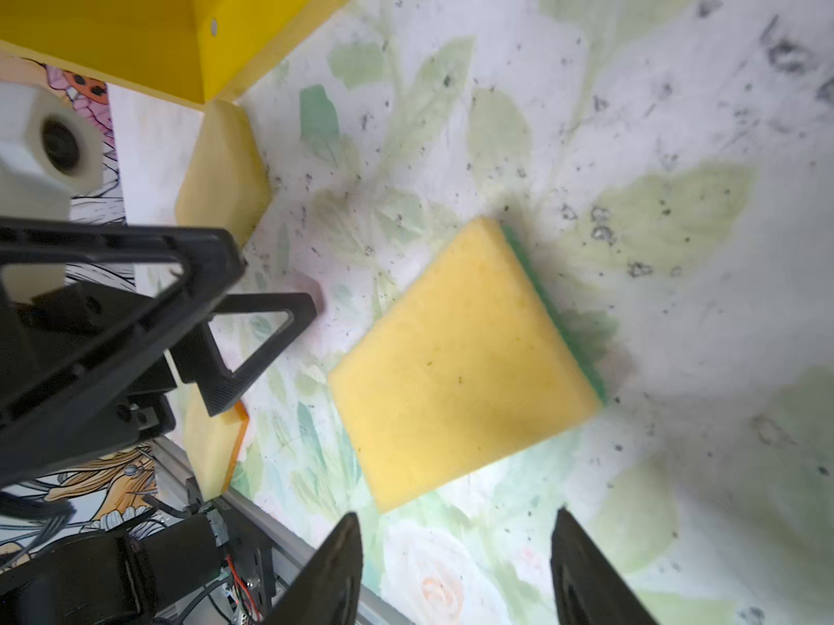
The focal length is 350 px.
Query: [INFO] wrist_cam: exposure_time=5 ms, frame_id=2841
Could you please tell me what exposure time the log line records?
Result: 5 ms
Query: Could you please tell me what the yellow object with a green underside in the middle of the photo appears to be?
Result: It appears to be a sponge with a green scouring layer.
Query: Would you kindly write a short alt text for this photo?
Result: A yellow and green sponge lies on a leaf-patterned surface near black robot gripper parts.
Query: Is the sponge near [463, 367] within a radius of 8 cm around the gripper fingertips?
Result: Yes
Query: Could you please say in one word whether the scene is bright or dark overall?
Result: Bright
